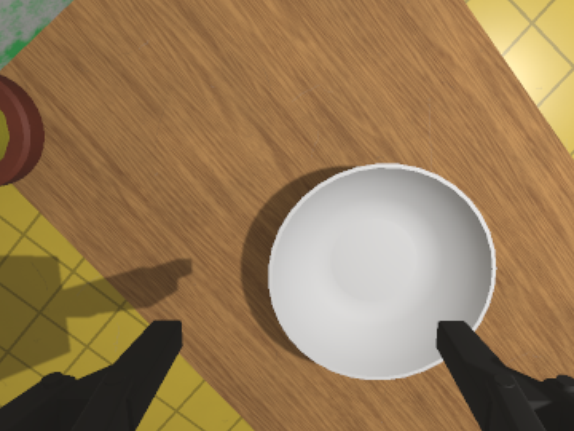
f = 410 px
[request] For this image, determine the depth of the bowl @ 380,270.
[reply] Looks like 13.5 in.
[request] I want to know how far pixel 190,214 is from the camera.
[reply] Approximately 13.4 in.
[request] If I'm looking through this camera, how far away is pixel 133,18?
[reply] Close to 12.2 in.
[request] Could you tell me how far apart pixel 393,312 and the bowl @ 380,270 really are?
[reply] It's about 1.5 in.
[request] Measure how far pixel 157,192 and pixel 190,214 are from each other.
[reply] Estimated: 1.3 in.
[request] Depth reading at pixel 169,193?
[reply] Somewhere near 13.3 in.
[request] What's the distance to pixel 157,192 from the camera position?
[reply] About 13.3 in.
